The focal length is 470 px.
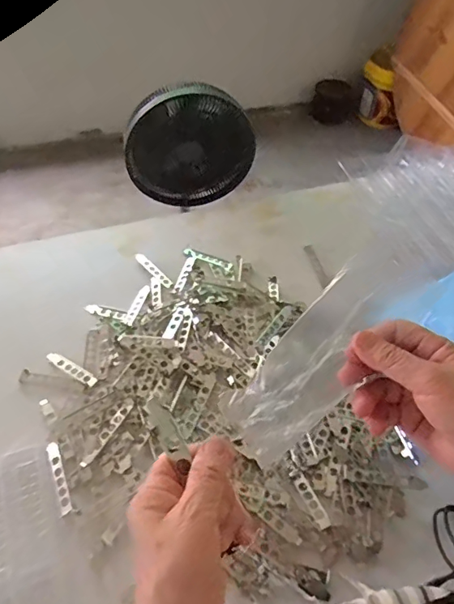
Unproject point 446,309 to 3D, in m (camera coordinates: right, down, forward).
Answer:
(0.324, 0.011, 0.699)

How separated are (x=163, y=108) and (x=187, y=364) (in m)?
0.67

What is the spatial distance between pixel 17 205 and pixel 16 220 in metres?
0.07

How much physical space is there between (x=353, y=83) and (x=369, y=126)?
236 millimetres

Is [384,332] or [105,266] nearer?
[384,332]

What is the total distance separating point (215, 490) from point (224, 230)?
78.4 centimetres

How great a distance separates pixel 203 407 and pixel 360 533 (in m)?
0.29

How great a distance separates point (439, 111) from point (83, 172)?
1690 mm

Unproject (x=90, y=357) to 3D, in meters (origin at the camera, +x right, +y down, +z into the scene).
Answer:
(-0.236, 0.096, 0.818)

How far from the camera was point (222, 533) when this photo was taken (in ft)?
1.06

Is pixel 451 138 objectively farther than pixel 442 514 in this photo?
Yes

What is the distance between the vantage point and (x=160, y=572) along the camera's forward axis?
0.940 feet

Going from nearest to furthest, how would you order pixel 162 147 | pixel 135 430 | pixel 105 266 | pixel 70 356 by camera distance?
pixel 135 430 < pixel 70 356 < pixel 105 266 < pixel 162 147

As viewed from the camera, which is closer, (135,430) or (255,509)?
(255,509)

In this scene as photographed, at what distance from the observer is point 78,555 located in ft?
2.04

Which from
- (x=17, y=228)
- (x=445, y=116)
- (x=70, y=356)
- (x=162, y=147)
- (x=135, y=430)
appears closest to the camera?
(x=135, y=430)

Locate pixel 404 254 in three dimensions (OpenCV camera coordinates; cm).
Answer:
(32.9, -8.8, 87.4)

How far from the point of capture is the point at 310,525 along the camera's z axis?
0.65m

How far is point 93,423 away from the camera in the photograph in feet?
2.42

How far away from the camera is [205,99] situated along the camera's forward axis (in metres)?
1.11

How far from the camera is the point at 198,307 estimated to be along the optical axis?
865 mm

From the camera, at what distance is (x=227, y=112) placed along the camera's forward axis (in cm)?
113.1

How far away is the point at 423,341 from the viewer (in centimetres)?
37.0
